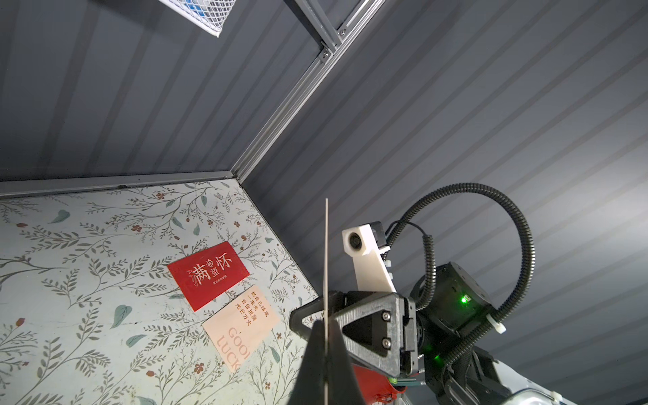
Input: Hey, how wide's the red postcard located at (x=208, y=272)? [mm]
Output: About 92 mm
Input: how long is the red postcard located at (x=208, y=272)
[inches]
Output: About 5.2 in
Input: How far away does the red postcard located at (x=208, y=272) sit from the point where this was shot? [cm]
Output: About 45.6 cm
